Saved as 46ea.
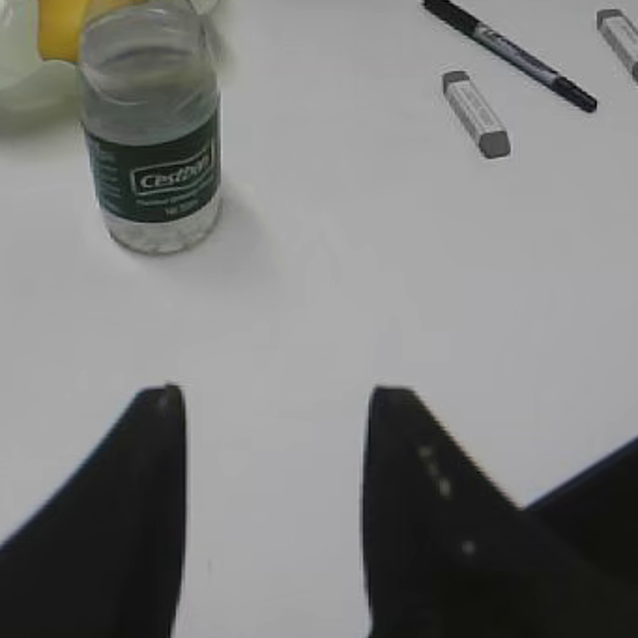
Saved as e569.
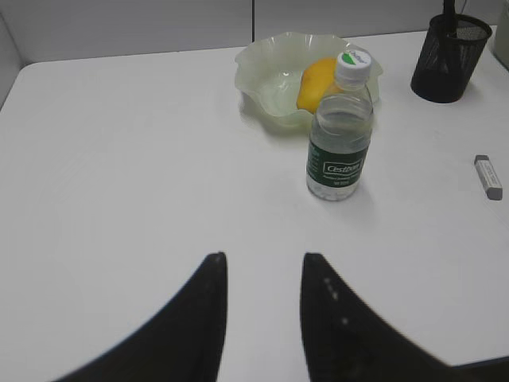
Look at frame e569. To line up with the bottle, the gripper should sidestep right.
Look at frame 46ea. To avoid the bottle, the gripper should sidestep right.
